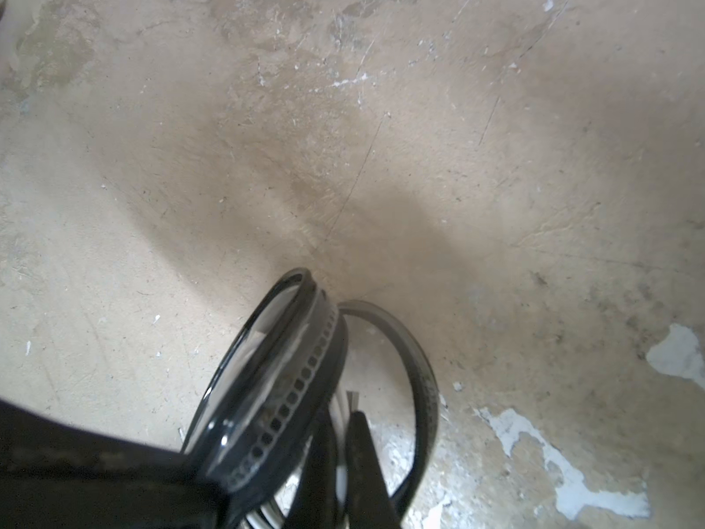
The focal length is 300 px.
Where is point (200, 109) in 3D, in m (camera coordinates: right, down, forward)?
(-0.099, -0.093, 0.186)

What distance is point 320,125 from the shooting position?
0.17 m

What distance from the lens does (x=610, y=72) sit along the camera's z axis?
0.488 ft

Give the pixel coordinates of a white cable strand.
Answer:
(340,471)

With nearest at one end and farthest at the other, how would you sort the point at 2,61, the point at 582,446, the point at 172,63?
the point at 582,446 → the point at 172,63 → the point at 2,61

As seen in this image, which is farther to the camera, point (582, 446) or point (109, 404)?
point (109, 404)

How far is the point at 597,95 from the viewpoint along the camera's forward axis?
14.8cm

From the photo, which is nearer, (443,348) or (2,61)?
(443,348)

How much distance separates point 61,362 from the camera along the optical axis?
0.18 m

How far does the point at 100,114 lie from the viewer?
0.20 metres

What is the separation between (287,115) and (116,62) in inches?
5.63

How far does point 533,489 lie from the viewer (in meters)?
0.13

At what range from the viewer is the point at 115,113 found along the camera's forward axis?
0.20 metres

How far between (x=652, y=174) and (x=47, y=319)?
350 mm

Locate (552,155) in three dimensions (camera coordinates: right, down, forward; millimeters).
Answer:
(96, -49, 148)

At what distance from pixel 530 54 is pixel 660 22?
56 millimetres

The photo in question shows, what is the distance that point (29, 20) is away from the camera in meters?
0.22

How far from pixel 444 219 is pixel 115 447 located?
145 millimetres
